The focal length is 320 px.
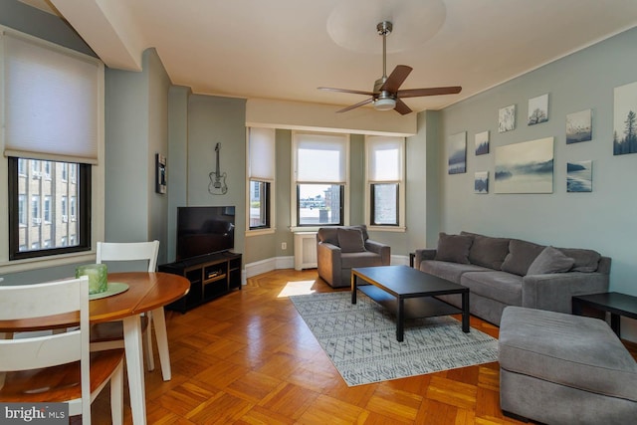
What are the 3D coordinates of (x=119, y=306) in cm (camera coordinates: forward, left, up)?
(146, 91, -43)

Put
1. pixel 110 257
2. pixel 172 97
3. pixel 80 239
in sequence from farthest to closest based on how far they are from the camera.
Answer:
pixel 172 97 > pixel 80 239 > pixel 110 257

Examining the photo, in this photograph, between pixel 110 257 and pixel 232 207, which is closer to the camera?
pixel 110 257

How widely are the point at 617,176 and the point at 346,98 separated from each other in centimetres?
319

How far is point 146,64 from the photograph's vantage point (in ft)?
10.1

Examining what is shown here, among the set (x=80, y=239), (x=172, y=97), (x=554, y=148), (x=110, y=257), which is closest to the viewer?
(x=110, y=257)

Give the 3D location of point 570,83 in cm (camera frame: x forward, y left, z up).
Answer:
(322, -253, 130)

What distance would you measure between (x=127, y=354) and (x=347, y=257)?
10.4ft

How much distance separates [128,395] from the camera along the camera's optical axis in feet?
6.53

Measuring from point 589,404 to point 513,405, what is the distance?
1.13 ft

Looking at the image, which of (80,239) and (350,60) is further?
(350,60)

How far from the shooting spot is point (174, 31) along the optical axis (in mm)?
2873

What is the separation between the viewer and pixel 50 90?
2.56 metres

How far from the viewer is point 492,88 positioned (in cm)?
416

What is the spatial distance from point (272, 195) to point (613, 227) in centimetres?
428

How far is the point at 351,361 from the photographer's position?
7.79 ft

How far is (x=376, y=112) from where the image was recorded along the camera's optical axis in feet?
16.9

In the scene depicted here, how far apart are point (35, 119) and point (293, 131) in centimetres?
357

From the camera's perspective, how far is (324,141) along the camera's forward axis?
18.7 ft

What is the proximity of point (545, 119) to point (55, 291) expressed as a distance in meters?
4.30

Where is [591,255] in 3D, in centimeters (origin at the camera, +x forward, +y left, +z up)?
(288, -245, -38)

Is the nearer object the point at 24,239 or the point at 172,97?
the point at 24,239

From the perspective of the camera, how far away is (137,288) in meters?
1.80
